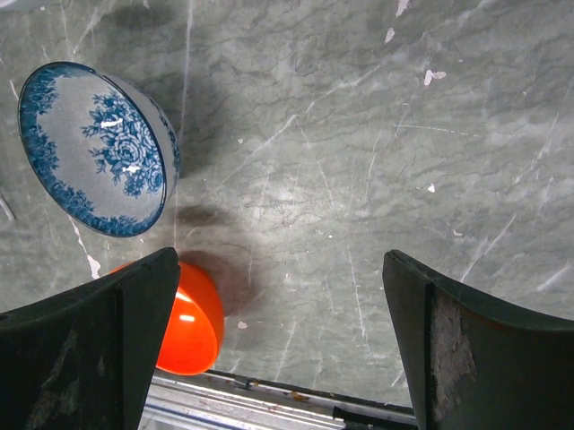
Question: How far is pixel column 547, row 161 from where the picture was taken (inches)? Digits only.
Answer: 7.8

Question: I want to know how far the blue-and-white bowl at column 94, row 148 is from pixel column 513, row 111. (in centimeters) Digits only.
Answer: 29.2

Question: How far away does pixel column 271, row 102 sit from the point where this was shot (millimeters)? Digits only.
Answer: 235

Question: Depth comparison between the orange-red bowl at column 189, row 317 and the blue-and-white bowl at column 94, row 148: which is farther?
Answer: orange-red bowl

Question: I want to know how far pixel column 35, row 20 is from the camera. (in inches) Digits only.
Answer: 10.5

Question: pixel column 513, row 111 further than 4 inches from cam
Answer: yep

